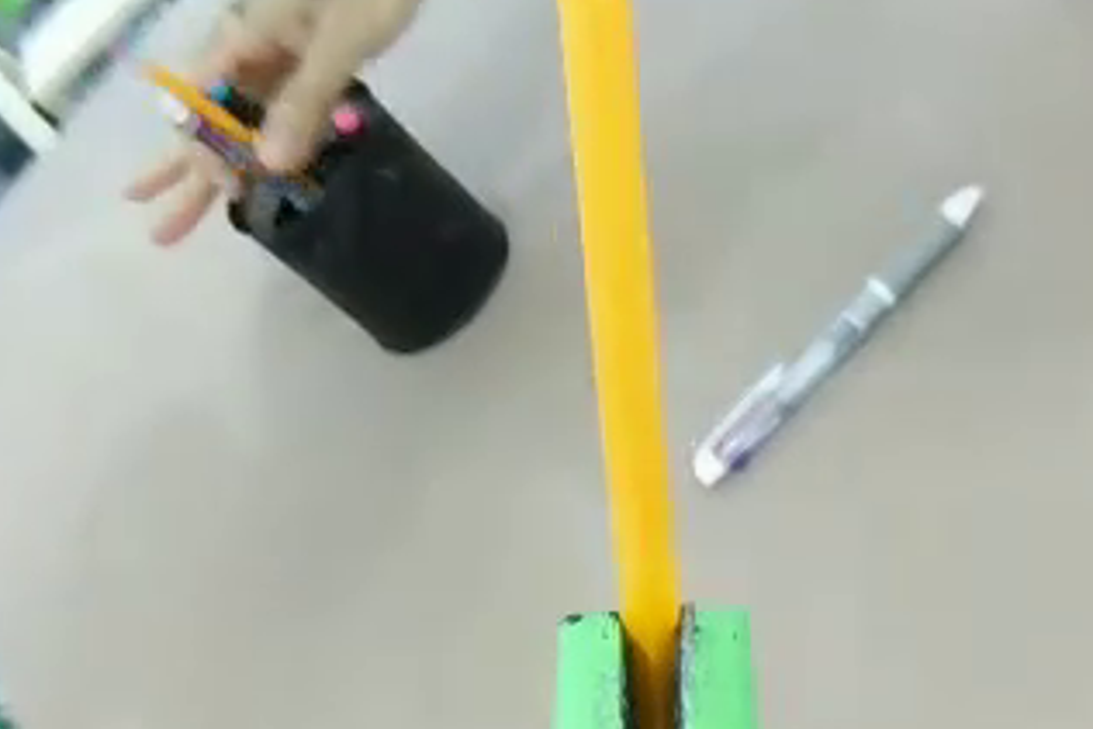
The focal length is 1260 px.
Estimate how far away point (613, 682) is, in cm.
12.9
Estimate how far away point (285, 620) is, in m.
0.51
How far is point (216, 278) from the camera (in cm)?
67.8
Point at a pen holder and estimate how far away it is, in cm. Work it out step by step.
Pixel: (382, 233)
Endpoints: (318, 291), (440, 169)
Apparent size = √((440 − 318)² + (291 − 169)²) = 173 px
Physical size ≈ 7.2 cm
Depth = focal length × physical size / apparent size = 1260 × 7.2 / 173 = 52.4 cm
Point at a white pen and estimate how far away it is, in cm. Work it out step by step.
Pixel: (783, 388)
Endpoints: (699, 476), (978, 188)
Apparent size = √((978 − 699)² + (476 − 188)²) = 401 px
Physical size ≈ 14.2 cm
Depth = focal length × physical size / apparent size = 1260 × 14.2 / 401 = 44.6 cm
